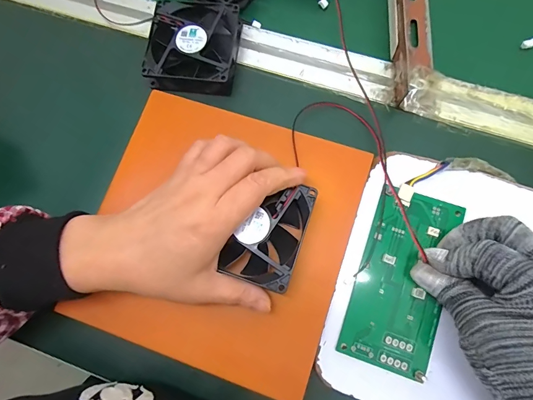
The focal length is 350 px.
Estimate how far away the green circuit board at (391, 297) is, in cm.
26.7
